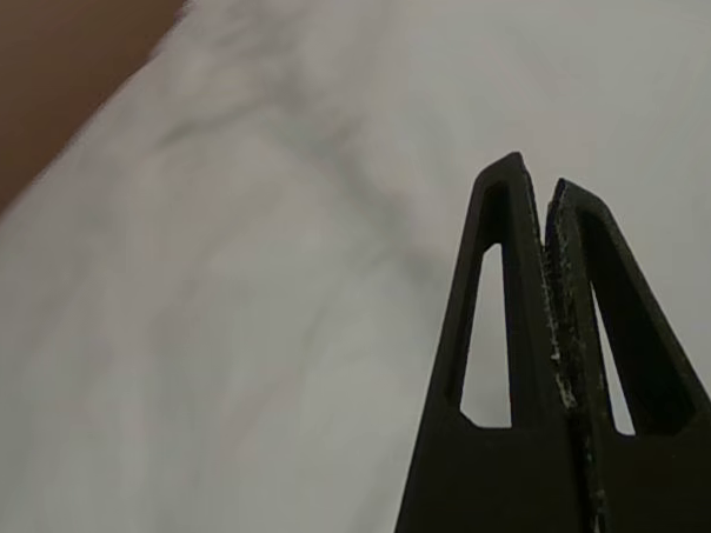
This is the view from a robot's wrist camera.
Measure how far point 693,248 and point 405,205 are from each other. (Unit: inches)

8.5 in.

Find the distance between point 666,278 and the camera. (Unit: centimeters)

37.4 cm.

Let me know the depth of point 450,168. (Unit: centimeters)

52.5 cm.

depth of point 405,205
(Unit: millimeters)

534 mm.

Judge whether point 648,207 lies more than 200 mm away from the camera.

Yep.

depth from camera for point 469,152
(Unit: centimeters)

52.3 cm.

